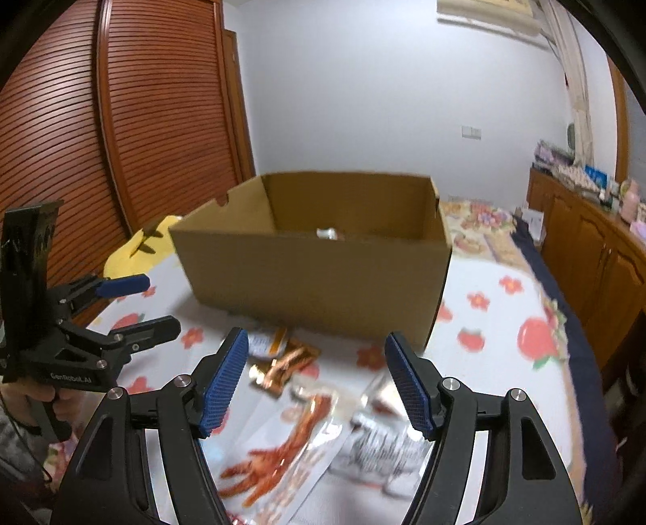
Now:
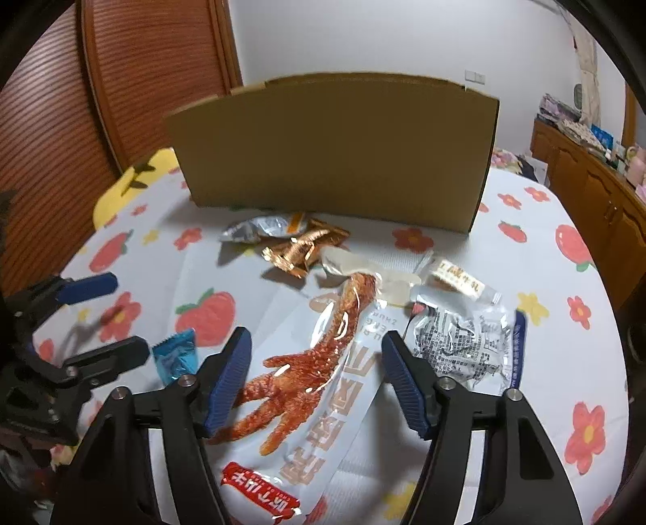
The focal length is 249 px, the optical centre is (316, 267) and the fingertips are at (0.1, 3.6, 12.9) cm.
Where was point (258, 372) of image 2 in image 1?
[242, 458]
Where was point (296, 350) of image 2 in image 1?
[269, 447]
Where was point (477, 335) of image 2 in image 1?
[397, 448]
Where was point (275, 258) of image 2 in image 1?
[259, 374]
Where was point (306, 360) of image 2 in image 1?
[275, 454]
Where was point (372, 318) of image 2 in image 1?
[324, 428]
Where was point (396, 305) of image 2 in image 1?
[343, 419]
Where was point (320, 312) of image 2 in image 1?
[287, 423]
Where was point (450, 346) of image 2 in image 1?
[375, 454]
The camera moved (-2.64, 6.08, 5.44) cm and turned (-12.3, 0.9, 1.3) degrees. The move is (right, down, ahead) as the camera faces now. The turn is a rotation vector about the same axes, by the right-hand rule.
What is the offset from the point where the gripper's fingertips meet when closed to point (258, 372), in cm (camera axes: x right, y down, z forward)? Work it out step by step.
In image 1: (242, 458)
Lens distortion: too large to triangulate
Depth by eye ≈ 11.3 cm
Right of the camera ≈ -2.9 cm
Down from the camera ≈ 5.2 cm
Offset = (right, down, depth) − fingertips = (-2.9, 5.2, 11.3) − (0.1, 3.6, 12.9) = (-3.0, 1.6, -1.6) cm
Would closing now pinch that exact spot? maybe
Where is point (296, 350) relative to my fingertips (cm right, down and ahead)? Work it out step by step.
In image 1: (269, 447)
Lens distortion: too large to triangulate
Depth by eye ≈ 12.4 cm
Right of the camera ≈ -1.0 cm
Down from the camera ≈ 4.3 cm
Offset = (right, down, depth) − fingertips = (-1.0, 4.3, 12.4) − (0.1, 3.6, 12.9) = (-1.1, 0.7, -0.5) cm
Would closing now pinch that exact spot? yes
